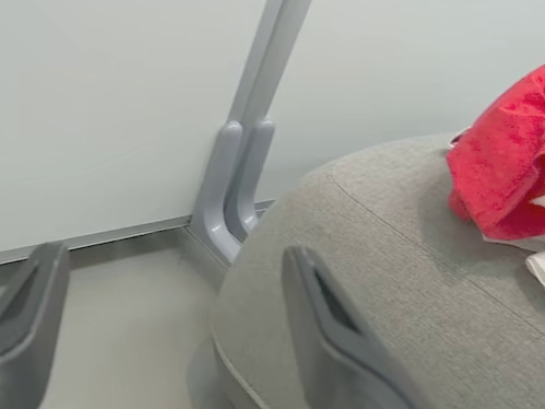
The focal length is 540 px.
Q1. the depth at the grey upright post @ (273,54) in cm? Roughly is fine. Number only.
A1. 74

Q2. the spot at pixel (448,21) or the spot at pixel (272,221) nearer to camera
A2. spot at pixel (272,221)

Q3. Which one's nearer, the spot at pixel (155,168) or the spot at pixel (387,137)?
A3. spot at pixel (155,168)

